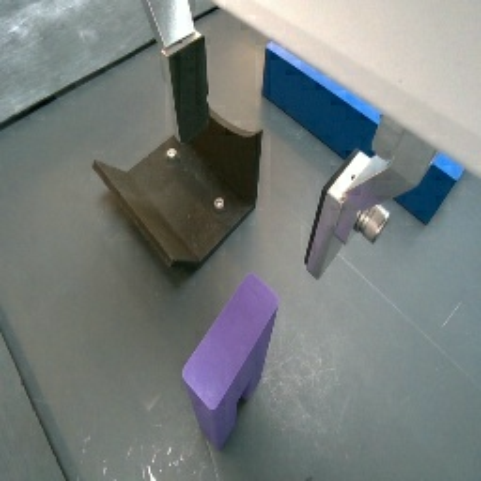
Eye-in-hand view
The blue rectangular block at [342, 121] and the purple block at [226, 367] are 25.2 centimetres apart.
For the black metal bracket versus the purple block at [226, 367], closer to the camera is the purple block.
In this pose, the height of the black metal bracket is 6.3 centimetres.
